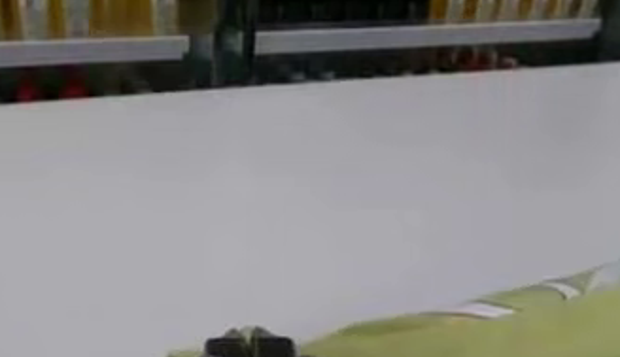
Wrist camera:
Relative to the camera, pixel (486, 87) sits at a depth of 69.4 centimeters.
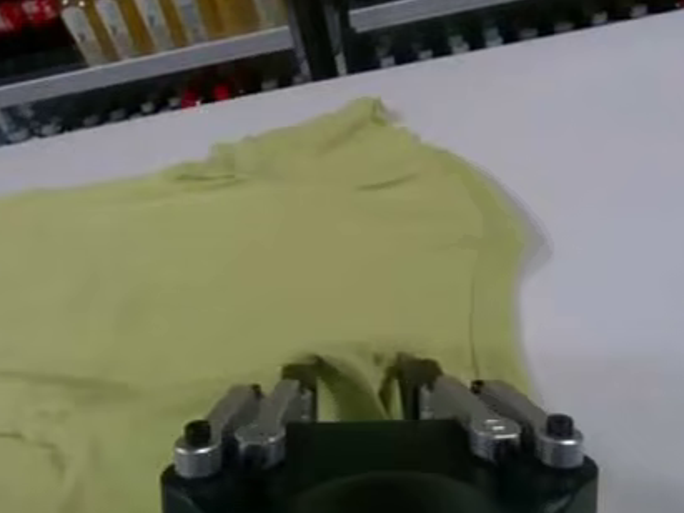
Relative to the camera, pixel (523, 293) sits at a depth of 28.7 centimeters.
